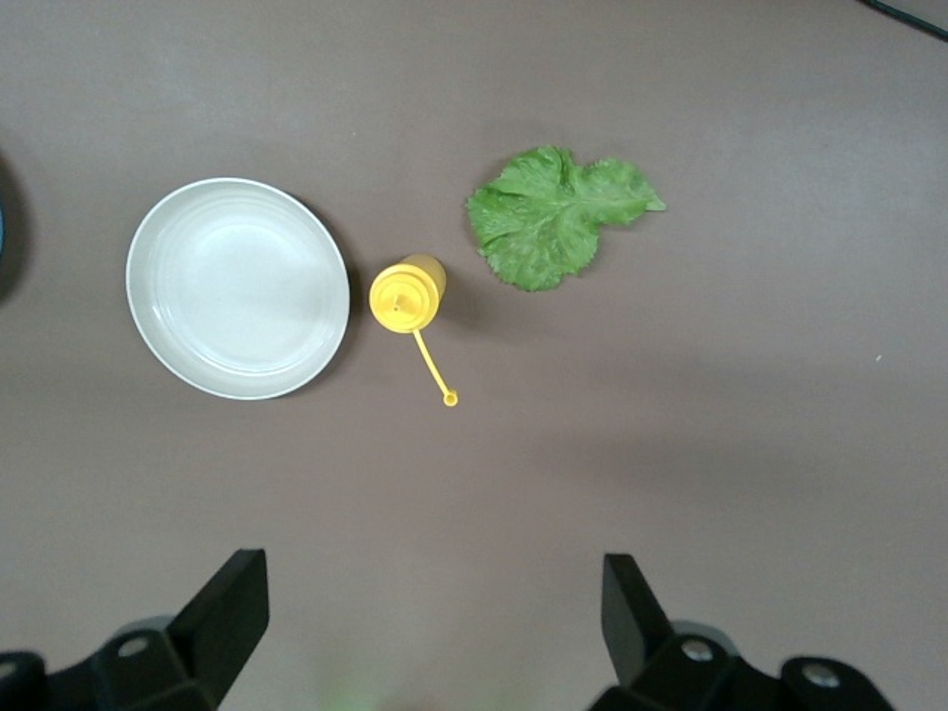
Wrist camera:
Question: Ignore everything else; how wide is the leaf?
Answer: It's about 14.4 cm across.

